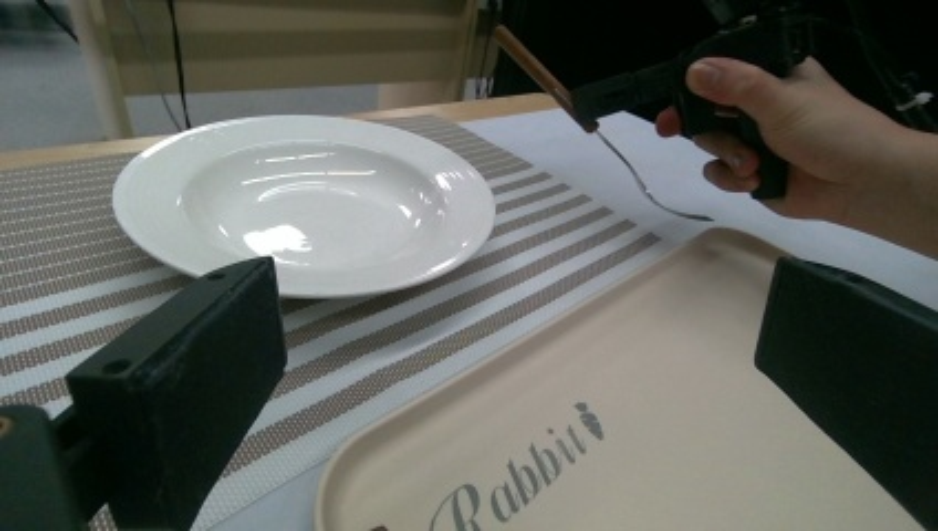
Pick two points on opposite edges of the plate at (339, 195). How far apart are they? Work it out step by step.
Actual span ≈ 20.2 cm
Opposite edges: (113, 206), (494, 206)
Apparent span = 494 − 113 = 381 px
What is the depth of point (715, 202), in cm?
46.3
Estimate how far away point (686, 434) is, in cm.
22.5
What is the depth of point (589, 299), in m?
0.276
